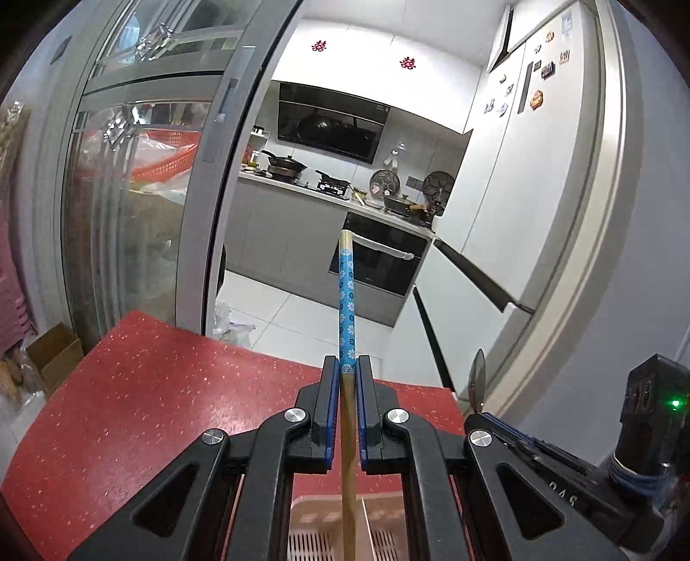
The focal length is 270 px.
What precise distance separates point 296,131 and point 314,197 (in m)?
0.816

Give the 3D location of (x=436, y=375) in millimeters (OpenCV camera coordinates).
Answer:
(305, 276, 837)

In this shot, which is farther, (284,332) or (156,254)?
(284,332)

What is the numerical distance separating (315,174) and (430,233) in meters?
1.049

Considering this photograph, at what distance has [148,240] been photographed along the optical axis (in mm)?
540

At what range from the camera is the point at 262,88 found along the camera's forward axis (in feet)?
1.046

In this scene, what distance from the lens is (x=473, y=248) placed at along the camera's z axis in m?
0.868

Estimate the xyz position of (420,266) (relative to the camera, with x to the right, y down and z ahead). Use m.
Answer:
(0.575, -0.221, 2.025)

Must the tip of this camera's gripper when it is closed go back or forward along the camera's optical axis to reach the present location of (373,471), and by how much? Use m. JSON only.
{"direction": "back", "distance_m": 0.064}

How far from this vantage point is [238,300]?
1.816 meters

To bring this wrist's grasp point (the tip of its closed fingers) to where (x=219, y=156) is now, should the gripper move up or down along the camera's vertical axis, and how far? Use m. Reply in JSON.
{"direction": "up", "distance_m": 0.250}

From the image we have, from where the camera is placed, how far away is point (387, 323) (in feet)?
7.290

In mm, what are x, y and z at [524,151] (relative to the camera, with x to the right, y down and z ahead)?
(543, -437, 591)

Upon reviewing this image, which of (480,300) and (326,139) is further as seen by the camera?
(326,139)

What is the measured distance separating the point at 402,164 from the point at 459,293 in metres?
1.716

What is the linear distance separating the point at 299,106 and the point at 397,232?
1.499m

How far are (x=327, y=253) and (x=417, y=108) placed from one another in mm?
1431

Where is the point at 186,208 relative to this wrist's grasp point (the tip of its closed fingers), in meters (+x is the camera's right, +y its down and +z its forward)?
(-0.269, -0.178, 0.238)

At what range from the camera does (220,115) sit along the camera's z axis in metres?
0.308

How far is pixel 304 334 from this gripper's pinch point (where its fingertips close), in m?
1.682

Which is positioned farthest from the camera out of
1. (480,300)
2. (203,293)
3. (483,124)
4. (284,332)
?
(284,332)

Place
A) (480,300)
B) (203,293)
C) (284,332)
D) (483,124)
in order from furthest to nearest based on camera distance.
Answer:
(284,332), (483,124), (480,300), (203,293)

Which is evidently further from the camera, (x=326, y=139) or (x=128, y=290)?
(x=326, y=139)

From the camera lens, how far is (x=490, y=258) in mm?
712

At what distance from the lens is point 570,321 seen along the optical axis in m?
0.369

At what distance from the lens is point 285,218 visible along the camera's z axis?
1.975 meters

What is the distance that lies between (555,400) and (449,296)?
0.614 metres
